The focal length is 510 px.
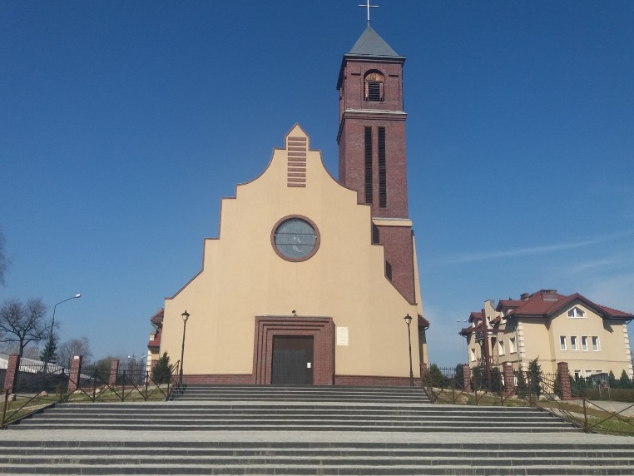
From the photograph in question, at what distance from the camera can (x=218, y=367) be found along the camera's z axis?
2416cm

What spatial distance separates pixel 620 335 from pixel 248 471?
3772cm

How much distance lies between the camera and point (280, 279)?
2540 cm

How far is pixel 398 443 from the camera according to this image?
1249 cm

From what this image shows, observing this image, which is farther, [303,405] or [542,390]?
[542,390]

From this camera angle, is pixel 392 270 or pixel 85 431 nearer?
pixel 85 431

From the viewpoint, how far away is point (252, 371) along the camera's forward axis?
78.9 feet

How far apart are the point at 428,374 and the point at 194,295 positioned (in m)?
11.7

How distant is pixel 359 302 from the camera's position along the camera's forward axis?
82.7ft

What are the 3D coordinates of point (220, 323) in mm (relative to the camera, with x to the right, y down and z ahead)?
(-4671, 4107, 24640)

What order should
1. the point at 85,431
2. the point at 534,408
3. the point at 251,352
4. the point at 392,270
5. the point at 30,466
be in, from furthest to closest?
1. the point at 392,270
2. the point at 251,352
3. the point at 534,408
4. the point at 85,431
5. the point at 30,466

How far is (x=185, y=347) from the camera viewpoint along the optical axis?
2431 cm

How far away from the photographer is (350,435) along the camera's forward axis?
1392 centimetres

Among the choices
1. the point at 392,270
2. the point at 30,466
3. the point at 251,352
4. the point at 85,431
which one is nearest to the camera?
the point at 30,466

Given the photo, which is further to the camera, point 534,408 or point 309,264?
point 309,264

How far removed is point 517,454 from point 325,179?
17.7 m

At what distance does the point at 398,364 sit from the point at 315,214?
860 cm

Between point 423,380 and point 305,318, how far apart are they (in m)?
6.18

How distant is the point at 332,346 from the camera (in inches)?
956

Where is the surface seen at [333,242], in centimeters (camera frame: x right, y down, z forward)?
(83, 23, 2609)

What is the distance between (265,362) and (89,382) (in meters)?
10.5

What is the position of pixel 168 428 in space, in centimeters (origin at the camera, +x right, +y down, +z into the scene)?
(-447, 573, 1545)

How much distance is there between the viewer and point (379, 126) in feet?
105
